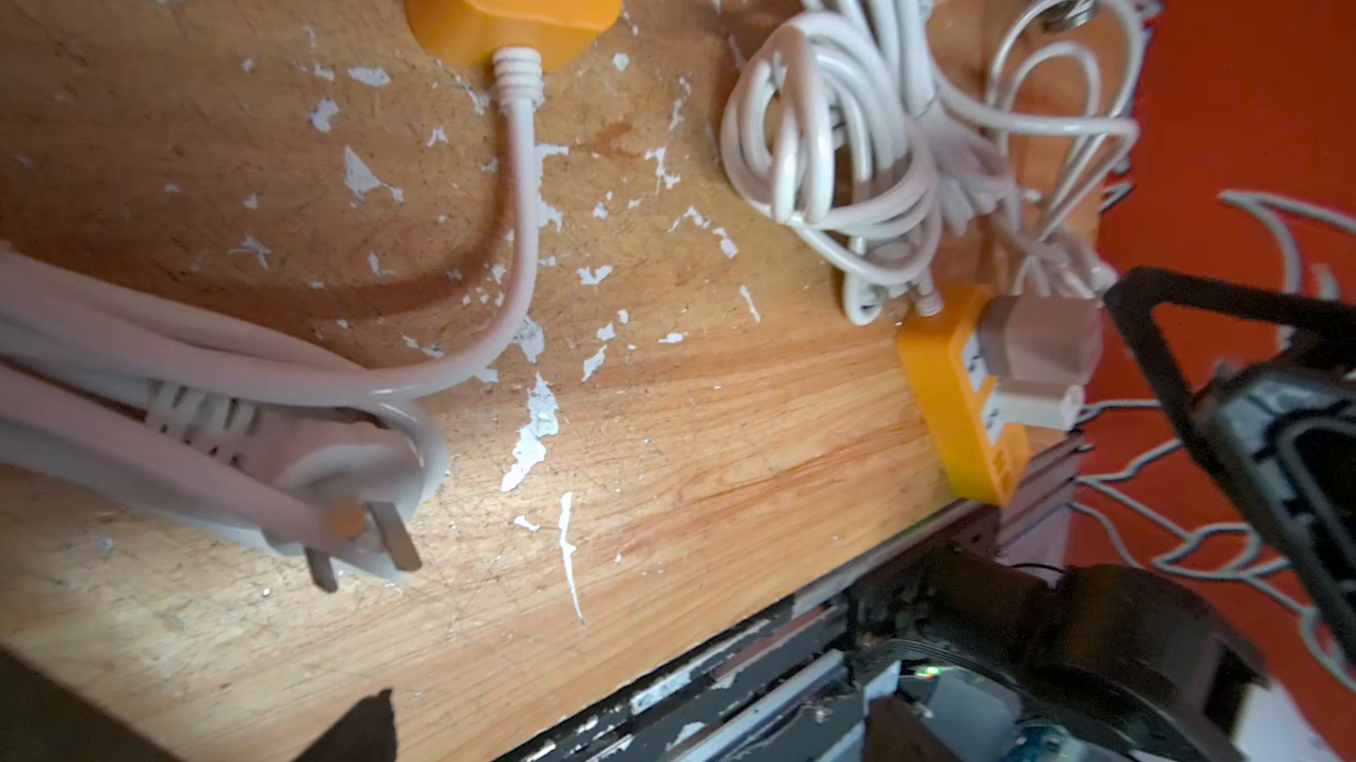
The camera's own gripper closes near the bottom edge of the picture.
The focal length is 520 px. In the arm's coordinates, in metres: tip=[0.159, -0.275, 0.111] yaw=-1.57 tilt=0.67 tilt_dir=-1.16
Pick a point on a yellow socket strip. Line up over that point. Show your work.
Yellow socket strip: at (982, 446)
Going straight down, the gripper lands at: (454, 542)
Gap right in the image ≈ 0.302 m
Gap up in the image ≈ -0.007 m, ignoring height (the point only appears above the landing spot because of the viewpoint)
Image right, in the arm's axes = (cos(yaw), sin(yaw)) = (cos(-1.57), sin(-1.57)) = (0.001, -1.000)
Image up, in the arm's axes = (-sin(yaw), cos(yaw)) = (1.000, 0.001)
Move = gap right * image right + gap up * image up = 0.302 * (0.001, -1.000) + (-0.007) * (1.000, 0.001) = (-0.007, -0.302) m
New position = tip + move = (0.159, -0.275) + (-0.007, -0.302) = (0.152, -0.577) m
Length of the move = sqrt((-0.007)^2 + (-0.302)^2) = 0.302 m
Already lined up (within 0.02 m)? 0.302 >= 0.02, so no
